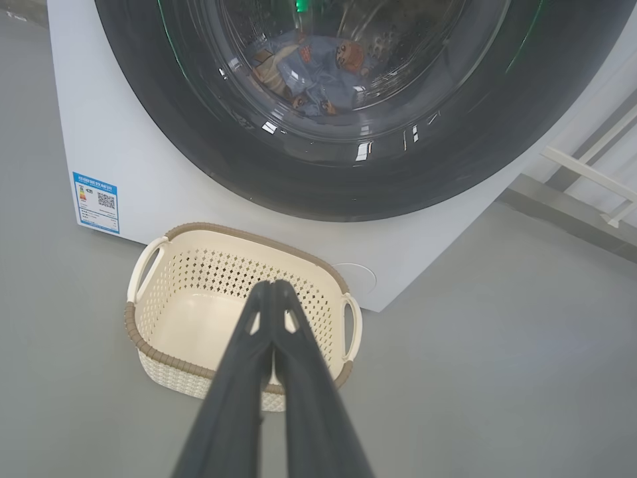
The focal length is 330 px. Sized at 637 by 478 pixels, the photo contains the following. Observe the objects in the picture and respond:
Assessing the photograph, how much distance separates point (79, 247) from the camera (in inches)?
19.37

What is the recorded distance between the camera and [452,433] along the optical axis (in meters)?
0.542

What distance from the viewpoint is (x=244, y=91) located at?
36.2cm

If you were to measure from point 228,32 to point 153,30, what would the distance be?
0.297 ft

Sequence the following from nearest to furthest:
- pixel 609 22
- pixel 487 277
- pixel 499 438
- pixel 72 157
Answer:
pixel 609 22 → pixel 72 157 → pixel 499 438 → pixel 487 277

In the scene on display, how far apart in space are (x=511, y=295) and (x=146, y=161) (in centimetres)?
91.7

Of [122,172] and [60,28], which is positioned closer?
[60,28]

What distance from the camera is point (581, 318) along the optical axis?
0.961m

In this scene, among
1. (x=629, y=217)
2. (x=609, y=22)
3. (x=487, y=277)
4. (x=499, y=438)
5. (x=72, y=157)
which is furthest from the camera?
(x=629, y=217)

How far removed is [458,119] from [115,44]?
36.0cm

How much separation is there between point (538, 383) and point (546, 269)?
1.658 ft

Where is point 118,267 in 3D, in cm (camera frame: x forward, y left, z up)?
(49.9, 32.7, -4.8)

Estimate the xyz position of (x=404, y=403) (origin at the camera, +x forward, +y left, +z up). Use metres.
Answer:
(0.544, -0.139, -0.268)

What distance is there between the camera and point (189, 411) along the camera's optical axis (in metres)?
0.406

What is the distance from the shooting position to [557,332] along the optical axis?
86.3 centimetres

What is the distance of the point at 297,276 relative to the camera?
1.716ft

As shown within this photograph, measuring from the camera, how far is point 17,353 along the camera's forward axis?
0.361 metres

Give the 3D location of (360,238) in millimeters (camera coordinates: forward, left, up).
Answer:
(508, -65, 1)

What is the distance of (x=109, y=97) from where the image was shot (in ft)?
1.156

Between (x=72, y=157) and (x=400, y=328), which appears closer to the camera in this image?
(x=72, y=157)

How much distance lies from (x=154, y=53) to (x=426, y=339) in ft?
2.128

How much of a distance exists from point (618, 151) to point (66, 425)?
1.876m

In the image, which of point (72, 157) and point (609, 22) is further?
point (72, 157)
